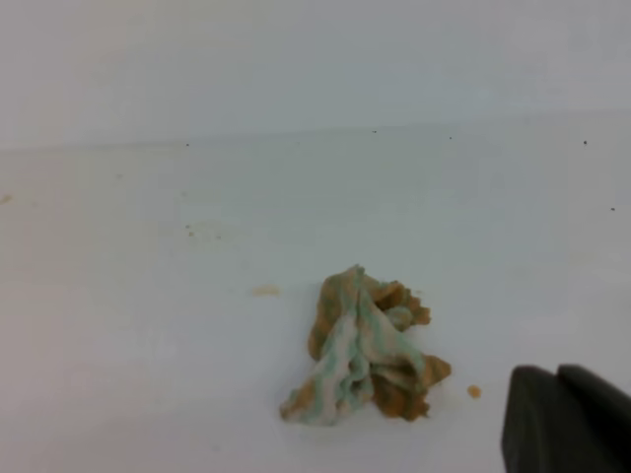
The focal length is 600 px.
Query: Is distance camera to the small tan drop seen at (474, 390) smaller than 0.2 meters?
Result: No.
